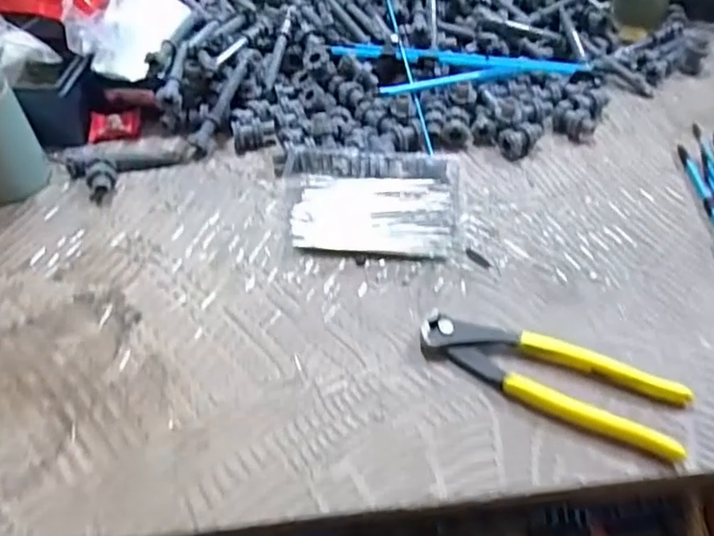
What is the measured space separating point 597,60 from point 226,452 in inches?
19.32

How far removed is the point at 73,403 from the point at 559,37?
537mm

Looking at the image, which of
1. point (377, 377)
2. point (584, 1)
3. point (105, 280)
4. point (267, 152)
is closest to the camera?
point (377, 377)

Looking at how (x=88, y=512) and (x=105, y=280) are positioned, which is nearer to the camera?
(x=88, y=512)

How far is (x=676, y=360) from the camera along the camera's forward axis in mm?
392

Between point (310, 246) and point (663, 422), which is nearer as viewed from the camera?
point (663, 422)

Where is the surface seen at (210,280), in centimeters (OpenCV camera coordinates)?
(-10.8, 0.9, 44.9)

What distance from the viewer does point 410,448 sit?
0.36 meters

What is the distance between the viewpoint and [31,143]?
20.10 inches

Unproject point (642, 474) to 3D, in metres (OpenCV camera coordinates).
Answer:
(0.164, 0.118, 0.345)

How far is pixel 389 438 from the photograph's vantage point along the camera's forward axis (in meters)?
0.37

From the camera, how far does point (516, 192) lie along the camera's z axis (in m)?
0.50

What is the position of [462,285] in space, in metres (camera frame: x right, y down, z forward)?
(0.077, 0.013, 0.438)

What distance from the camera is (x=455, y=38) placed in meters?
0.59

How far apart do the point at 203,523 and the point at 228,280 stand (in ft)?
0.57

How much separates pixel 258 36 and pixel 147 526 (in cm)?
43.7

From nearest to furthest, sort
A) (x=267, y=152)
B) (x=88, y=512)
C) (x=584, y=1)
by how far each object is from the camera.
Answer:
1. (x=88, y=512)
2. (x=267, y=152)
3. (x=584, y=1)

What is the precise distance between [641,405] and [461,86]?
1.038 feet

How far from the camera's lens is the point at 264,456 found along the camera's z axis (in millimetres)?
361

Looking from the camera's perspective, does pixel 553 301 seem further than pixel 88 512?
Yes

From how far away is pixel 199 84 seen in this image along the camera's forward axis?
0.55 metres

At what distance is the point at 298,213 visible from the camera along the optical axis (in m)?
0.49

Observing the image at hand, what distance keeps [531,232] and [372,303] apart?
0.468 feet
